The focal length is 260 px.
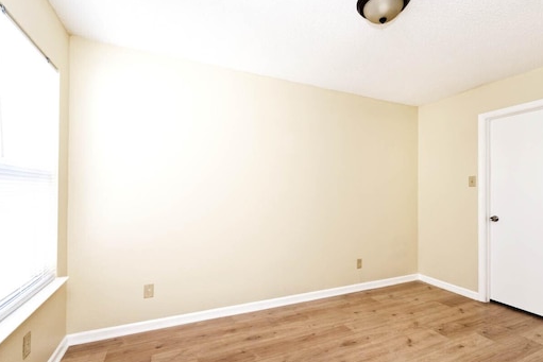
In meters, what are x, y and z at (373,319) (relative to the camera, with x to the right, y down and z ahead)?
(1.06, 1.43, 2.54)

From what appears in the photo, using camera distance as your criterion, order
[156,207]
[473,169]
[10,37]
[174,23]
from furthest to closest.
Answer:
[473,169] → [156,207] → [174,23] → [10,37]

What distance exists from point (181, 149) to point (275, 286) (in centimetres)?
180

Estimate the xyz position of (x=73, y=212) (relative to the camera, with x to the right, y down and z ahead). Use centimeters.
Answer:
(-164, 27, 223)

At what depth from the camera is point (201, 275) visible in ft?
8.48

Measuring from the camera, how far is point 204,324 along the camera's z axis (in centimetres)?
249

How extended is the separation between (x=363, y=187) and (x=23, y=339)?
3361 millimetres

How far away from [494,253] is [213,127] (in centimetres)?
354

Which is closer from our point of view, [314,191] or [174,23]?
[174,23]

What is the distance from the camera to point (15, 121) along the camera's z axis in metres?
1.57

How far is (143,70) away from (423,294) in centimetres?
402

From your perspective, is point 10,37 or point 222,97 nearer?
point 10,37

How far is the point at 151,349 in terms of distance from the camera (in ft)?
6.90

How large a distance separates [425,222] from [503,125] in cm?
153

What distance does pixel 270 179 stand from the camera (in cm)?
291

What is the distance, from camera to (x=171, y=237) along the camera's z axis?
98.2 inches

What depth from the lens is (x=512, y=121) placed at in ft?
9.02

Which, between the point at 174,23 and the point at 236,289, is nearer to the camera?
the point at 174,23

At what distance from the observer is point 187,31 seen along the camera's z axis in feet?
7.08

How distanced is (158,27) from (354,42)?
5.27ft

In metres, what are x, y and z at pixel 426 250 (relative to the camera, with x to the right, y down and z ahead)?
(2.27, 1.01, 3.57)

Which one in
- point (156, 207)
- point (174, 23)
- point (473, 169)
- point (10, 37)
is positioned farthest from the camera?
point (473, 169)

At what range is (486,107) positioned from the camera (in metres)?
2.93
